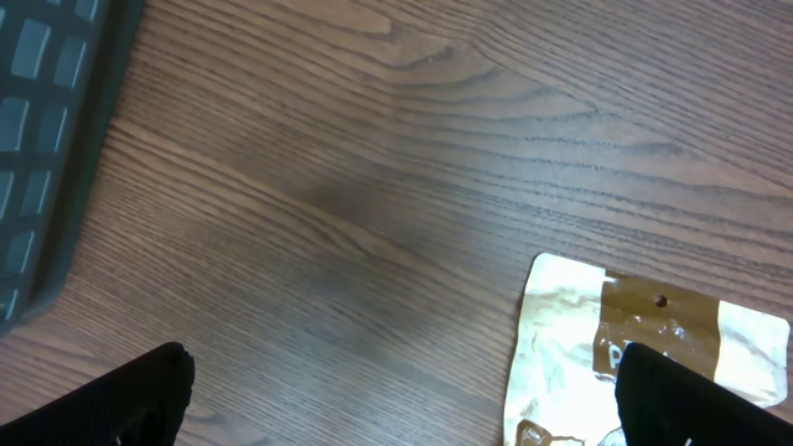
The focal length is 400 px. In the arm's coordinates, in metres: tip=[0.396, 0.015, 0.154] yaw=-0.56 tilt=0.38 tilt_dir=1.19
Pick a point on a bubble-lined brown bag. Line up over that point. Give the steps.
Bubble-lined brown bag: at (596, 310)
Where the gripper would land: (414, 257)
Gap right in the picture ≈ 0.113 m
Gap up in the picture ≈ -0.030 m
Picture right, in the arm's axes = (cos(yaw), sin(yaw)) = (cos(-0.56), sin(-0.56)) = (0.847, -0.531)
Picture up, in the arm's axes = (-sin(yaw), cos(yaw)) = (0.531, 0.847)
Move = gap right × picture right + gap up × picture up = 0.113 × (0.847, -0.531) + (-0.030) × (0.531, 0.847) = (0.080, -0.085) m
Goal = tip + move = (0.396, 0.015) + (0.080, -0.085) = (0.476, -0.070) m
Distance to move = √(0.080² + (-0.085)²) = 0.117 m
Lined up before moving (within 0.02 m)? 0.117 ≥ 0.02, so no
